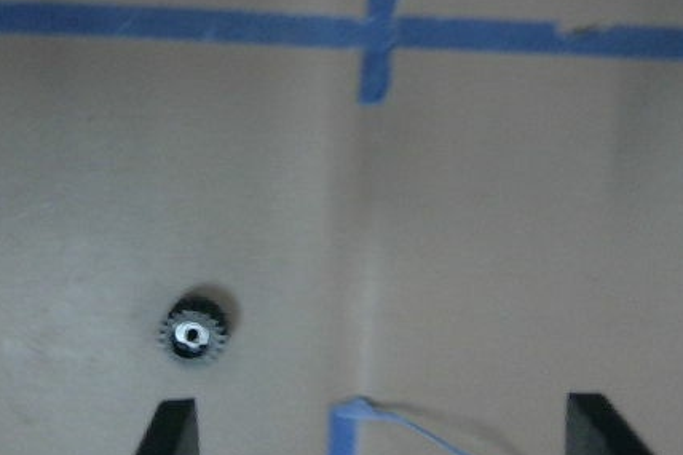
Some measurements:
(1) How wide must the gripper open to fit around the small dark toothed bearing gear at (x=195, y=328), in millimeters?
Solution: about 21 millimeters
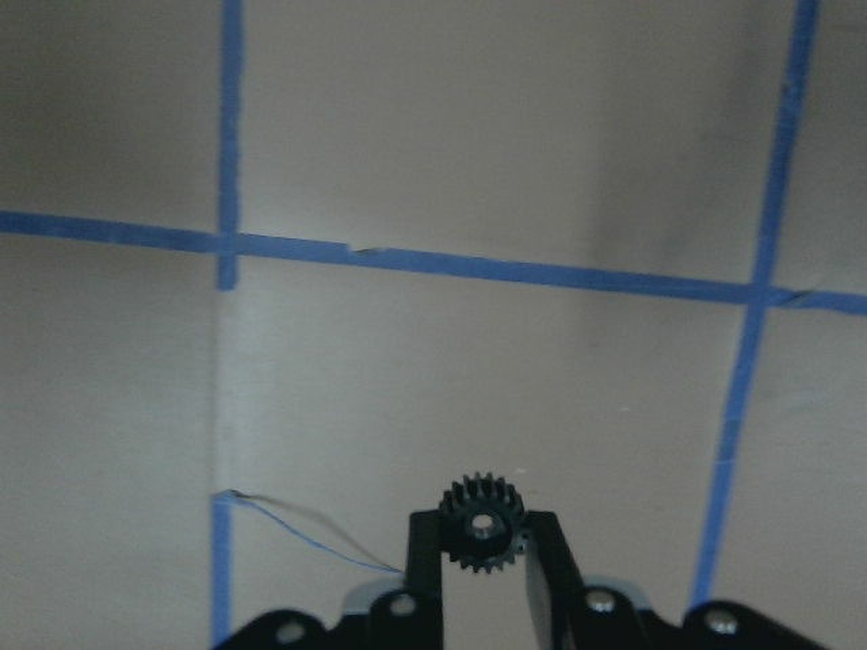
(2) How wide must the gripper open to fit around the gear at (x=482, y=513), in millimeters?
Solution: about 20 millimeters
